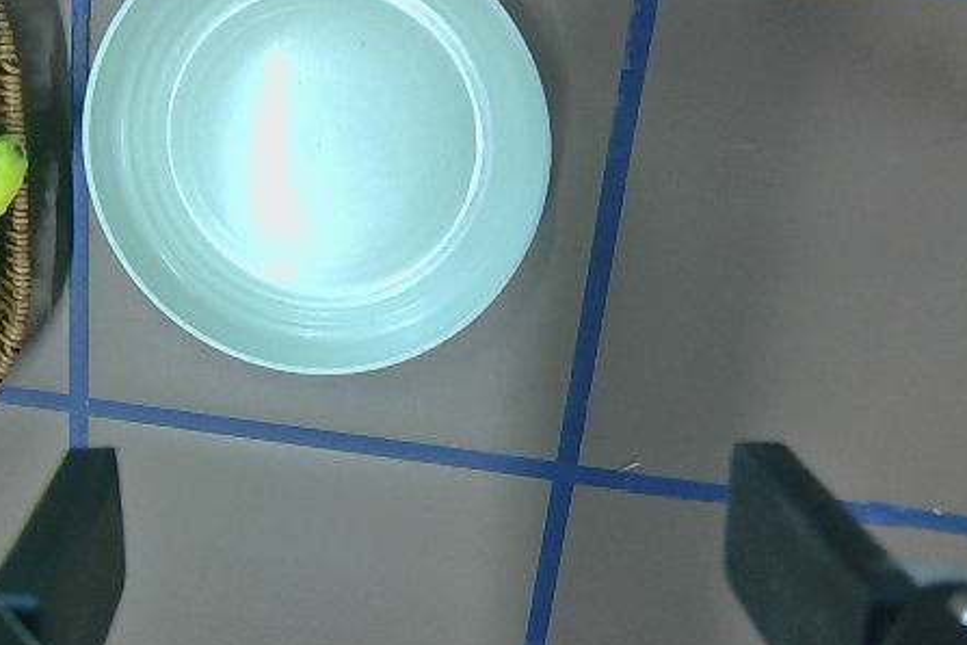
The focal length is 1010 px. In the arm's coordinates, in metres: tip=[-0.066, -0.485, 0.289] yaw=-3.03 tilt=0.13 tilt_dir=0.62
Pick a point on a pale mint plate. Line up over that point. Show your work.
Pale mint plate: pixel (316, 120)
Where the gripper would land: (465, 136)
Error right in the picture ~ -0.064 m
Error up in the picture ~ 0.006 m
Picture right, in the arm's axes = (cos(yaw), sin(yaw)) = (cos(-3.03), sin(-3.03)) = (-0.994, -0.111)
Picture up, in the arm's axes = (-sin(yaw), cos(yaw)) = (0.111, -0.994)
Move = error right * picture right + error up * picture up = -0.064 * (-0.994, -0.111) + 0.006 * (0.111, -0.994) = (0.064, 0.001) m
New position = tip + move = (-0.066, -0.485) + (0.064, 0.001) = (-0.002, -0.484) m
Length of the move = sqrt(0.064**2 + 0.001**2) = 0.064 m
Lined up before moving (within 0.02 m)? 0.064 >= 0.02, so no
